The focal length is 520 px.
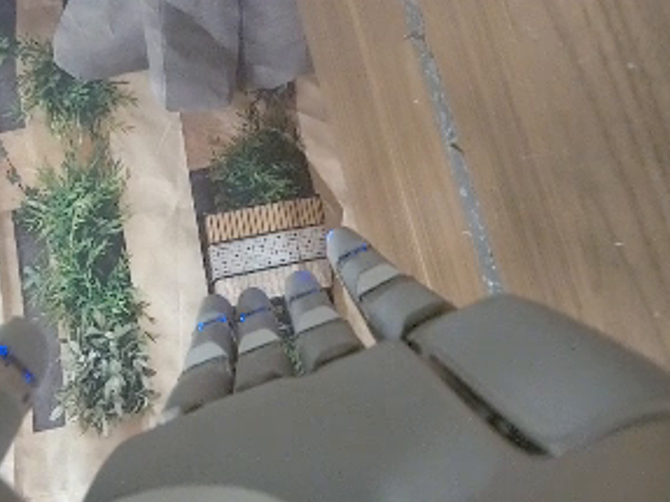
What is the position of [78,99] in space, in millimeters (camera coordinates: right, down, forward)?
(-257, -140, 486)

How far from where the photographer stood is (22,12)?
0.51 m

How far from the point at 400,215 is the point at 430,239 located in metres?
0.05

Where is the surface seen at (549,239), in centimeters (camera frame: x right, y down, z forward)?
(8.1, -0.4, 22.1)

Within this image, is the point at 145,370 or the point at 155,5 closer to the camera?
the point at 145,370

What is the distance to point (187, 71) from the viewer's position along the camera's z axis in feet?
1.69

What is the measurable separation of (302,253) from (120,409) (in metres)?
0.22

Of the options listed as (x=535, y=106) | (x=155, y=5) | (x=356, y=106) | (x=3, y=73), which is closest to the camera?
(x=535, y=106)

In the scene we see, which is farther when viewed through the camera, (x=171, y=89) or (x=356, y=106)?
(x=171, y=89)

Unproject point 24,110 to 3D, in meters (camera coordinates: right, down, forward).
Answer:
(-0.311, -0.130, 0.478)

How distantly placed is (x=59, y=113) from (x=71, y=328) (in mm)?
198

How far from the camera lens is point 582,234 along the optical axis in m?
0.20

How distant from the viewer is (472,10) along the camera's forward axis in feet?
0.76

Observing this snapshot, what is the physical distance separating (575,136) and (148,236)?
39.7cm

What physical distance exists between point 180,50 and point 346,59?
203 millimetres

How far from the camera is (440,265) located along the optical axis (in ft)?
1.13

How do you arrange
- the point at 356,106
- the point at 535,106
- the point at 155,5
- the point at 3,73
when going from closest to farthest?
the point at 535,106 → the point at 356,106 → the point at 3,73 → the point at 155,5

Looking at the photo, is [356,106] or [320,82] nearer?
[356,106]

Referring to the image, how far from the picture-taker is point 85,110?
1.596 feet

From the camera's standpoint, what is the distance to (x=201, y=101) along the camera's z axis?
1.672ft

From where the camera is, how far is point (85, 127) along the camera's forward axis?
0.49m

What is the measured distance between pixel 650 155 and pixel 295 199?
0.38 m

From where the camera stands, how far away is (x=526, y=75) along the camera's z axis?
0.21 meters
